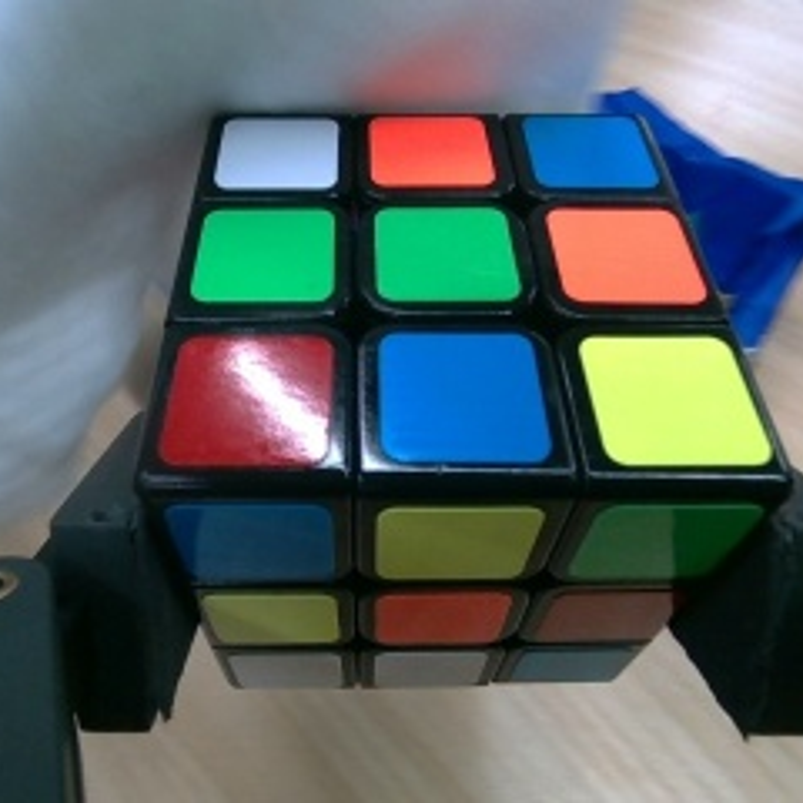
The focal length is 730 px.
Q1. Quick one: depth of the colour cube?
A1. about 6.7 centimetres

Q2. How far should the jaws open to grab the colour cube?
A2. about 6.0 centimetres

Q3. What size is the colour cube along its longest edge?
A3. about 8.6 centimetres

